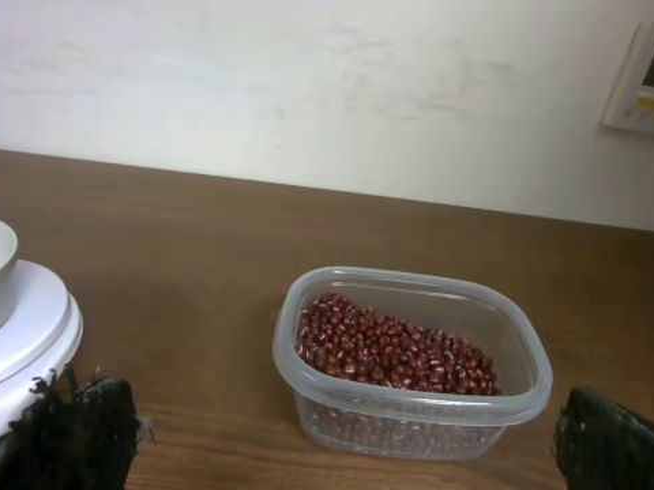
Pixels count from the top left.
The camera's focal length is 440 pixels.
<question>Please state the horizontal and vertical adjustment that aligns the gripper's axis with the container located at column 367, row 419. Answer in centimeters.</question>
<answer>0.7 to the right and 11.6 down</answer>
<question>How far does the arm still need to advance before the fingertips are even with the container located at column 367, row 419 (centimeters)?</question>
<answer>10.7</answer>
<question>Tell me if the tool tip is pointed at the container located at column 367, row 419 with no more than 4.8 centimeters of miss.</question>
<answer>No.</answer>
